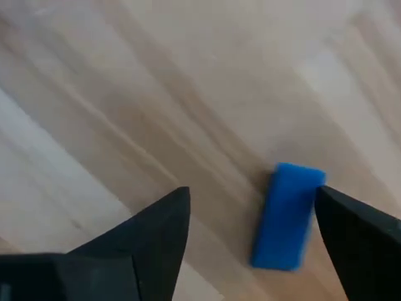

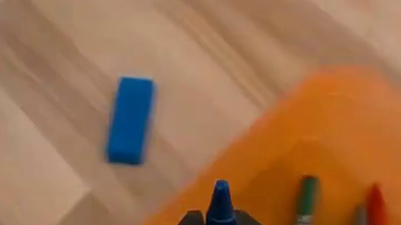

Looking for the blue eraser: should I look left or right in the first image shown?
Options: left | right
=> right
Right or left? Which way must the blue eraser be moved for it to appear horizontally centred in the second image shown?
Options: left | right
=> right
